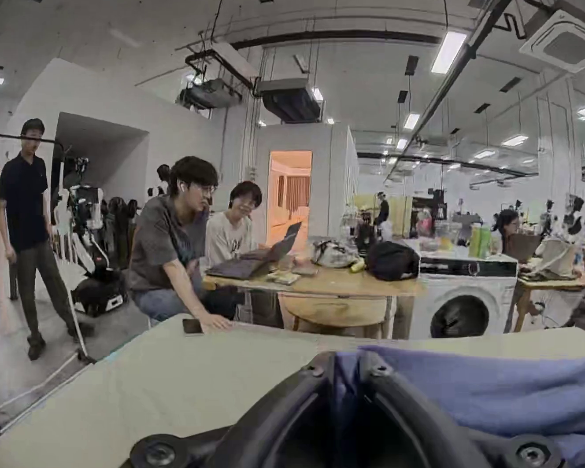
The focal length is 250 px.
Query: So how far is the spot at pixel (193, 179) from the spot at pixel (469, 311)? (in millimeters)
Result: 1565 mm
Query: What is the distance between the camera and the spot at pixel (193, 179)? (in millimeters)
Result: 1133 mm
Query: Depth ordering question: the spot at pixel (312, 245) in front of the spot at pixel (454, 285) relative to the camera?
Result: no
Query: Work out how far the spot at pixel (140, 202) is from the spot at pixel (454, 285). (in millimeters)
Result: 4871 mm
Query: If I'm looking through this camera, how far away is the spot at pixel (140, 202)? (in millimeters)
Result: 4175 mm
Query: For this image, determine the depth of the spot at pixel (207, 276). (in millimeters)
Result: 1098 mm
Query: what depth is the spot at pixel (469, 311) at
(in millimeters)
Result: 1065 mm
